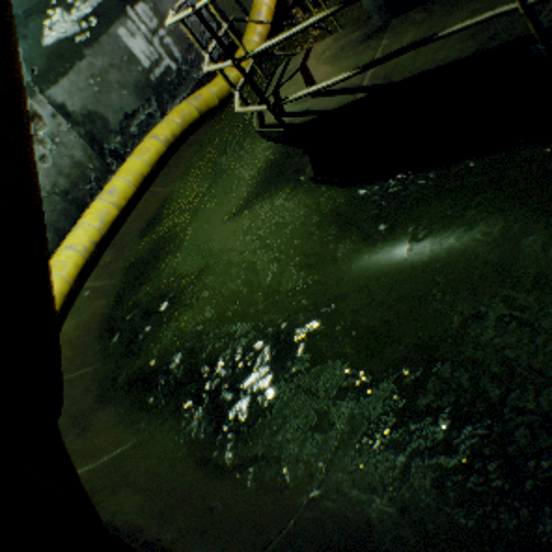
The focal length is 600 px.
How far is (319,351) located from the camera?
4345 millimetres

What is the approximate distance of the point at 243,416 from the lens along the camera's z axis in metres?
4.14

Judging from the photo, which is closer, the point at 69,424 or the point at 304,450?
the point at 304,450

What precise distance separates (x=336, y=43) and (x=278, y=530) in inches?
173

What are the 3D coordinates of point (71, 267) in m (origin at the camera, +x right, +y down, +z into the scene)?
(-2.41, -0.11, 6.91)

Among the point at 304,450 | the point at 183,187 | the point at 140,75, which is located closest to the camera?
the point at 304,450

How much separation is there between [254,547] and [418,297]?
190 cm

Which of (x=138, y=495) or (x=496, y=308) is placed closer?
(x=496, y=308)

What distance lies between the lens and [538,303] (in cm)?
350

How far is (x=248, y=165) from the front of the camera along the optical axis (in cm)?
773

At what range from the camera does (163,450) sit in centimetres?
431

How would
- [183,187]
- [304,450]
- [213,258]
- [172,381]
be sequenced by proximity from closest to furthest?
1. [304,450]
2. [172,381]
3. [213,258]
4. [183,187]

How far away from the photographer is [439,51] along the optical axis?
4111 mm

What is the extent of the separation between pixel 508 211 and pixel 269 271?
7.15ft

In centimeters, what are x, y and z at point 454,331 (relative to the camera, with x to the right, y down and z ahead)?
(105, 31, 373)

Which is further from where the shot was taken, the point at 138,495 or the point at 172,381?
the point at 172,381

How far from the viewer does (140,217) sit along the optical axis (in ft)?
26.2

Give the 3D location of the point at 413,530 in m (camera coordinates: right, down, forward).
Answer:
(0.59, 1.09, 2.82)

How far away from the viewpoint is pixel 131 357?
5677 mm

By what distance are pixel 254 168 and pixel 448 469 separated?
5179mm

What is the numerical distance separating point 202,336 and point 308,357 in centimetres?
141

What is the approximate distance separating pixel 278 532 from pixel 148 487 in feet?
3.95

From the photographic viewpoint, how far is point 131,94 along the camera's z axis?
8915mm
